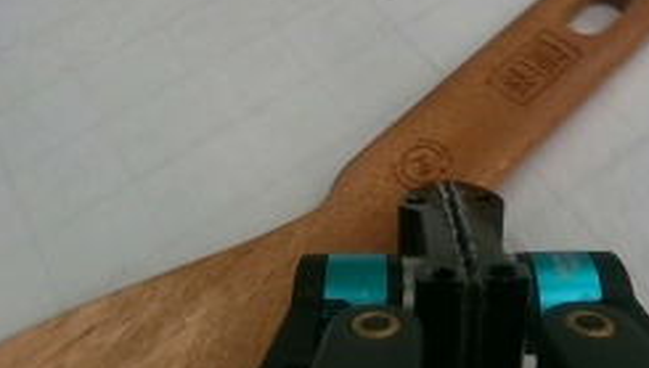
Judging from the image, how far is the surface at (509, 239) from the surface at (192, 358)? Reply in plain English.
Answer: Measured point to point, the surface at (509, 239) and the surface at (192, 358) are 62 mm apart.
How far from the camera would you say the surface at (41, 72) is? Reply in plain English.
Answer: Along the camera's viewing axis, the surface at (41, 72) is 154 mm out.
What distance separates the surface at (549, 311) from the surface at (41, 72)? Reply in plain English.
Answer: A straight line from the surface at (549, 311) to the surface at (41, 72) would be 139 mm long.
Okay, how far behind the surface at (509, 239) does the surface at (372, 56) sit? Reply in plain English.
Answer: The surface at (372, 56) sits deeper in the scene than the surface at (509, 239), by 29 mm.
